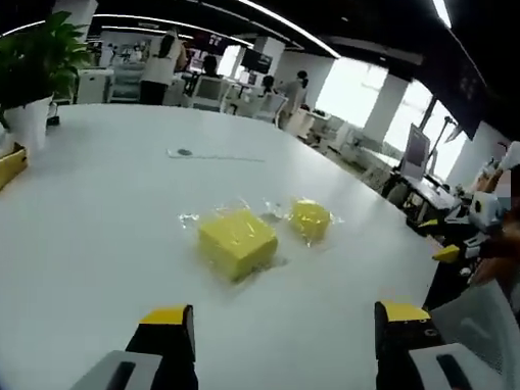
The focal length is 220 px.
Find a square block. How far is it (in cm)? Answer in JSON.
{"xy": [237, 243], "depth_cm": 25.4}
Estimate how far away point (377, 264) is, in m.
0.400
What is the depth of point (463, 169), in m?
3.257
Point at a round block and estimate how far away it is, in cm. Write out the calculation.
Position in the image: (311, 220)
Endpoints: (289, 215), (327, 228)
Size in the image = sqrt((327 - 289)^2 + (228 - 215)^2) = 40 px
Actual size ≈ 7.4 cm
Distance from the camera = focal length * actual size / size in the image = 220 * 7.4 / 40 = 40.7 cm
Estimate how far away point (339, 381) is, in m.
0.174
